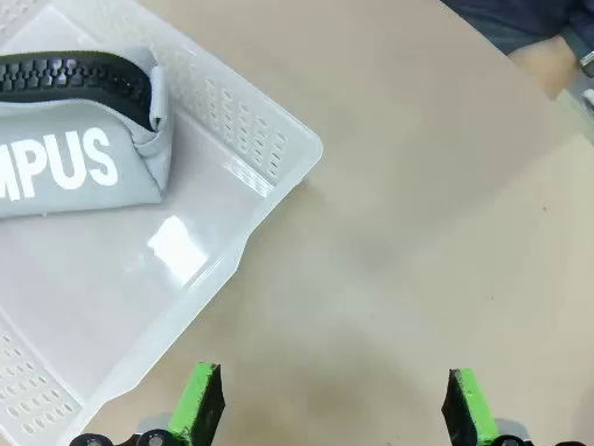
point <279, 146> or point <274, 7> farther away: Point <274, 7>.
point <62, 264> z-depth: 25.0 cm.
point <98, 245> depth: 25.2 cm.
point <505, 113> depth: 26.3 cm.
3D distance between point <503, 306> and point <62, 264>: 28.1 cm.
point <588, 315> camera depth: 23.0 cm.
